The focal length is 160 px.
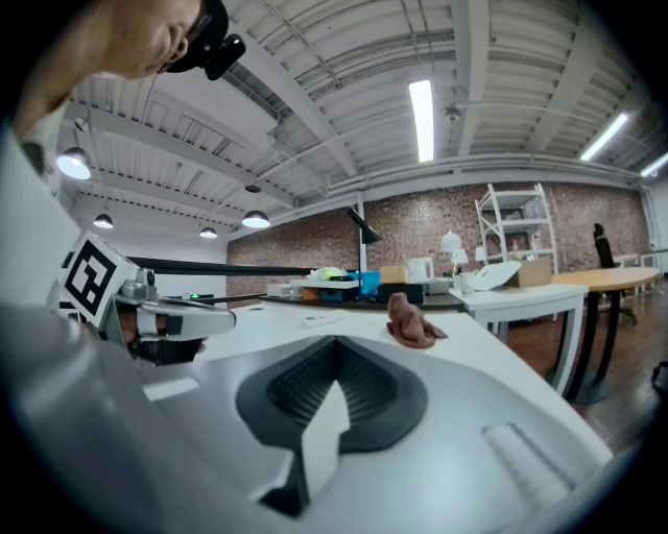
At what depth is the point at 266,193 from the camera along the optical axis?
3181mm

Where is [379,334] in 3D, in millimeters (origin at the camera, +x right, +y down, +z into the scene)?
(92, 158, 312)

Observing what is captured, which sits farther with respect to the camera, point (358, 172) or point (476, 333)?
point (358, 172)

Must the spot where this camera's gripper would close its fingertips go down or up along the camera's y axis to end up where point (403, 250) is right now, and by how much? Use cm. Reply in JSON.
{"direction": "up", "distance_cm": 22.5}

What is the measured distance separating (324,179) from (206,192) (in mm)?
3055

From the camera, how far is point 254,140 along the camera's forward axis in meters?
1.68

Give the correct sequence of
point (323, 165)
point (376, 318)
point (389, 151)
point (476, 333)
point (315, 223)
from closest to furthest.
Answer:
point (476, 333)
point (376, 318)
point (389, 151)
point (323, 165)
point (315, 223)

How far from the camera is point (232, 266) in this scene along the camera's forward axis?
3.176 feet

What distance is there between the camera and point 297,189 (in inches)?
142.79

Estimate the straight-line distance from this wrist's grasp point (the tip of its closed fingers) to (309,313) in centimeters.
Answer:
46.4

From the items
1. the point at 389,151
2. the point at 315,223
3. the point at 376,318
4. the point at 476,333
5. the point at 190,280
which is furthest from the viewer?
the point at 190,280

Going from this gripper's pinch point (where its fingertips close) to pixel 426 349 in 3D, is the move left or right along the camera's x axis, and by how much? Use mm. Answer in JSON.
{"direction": "right", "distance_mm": 156}

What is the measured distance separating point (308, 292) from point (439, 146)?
313.9cm

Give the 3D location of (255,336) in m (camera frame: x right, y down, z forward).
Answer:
(-0.183, 0.172, 0.313)

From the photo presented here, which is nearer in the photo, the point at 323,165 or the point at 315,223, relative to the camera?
the point at 323,165

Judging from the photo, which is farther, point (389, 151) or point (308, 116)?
point (389, 151)

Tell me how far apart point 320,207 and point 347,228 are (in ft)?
2.99

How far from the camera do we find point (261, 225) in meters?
2.98

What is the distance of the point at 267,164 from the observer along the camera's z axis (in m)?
2.61

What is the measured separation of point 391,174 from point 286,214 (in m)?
2.74

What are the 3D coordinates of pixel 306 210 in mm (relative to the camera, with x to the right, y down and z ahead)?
(-758, -1278, 3850)

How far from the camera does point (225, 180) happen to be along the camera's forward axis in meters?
2.87

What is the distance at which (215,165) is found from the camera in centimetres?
210.1

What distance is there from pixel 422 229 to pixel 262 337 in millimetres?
2889

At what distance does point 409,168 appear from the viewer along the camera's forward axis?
7.709ft

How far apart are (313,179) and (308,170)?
1.453 ft

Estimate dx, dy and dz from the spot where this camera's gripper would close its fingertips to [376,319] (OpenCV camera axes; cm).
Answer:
(11.9, 11.3, 31.1)
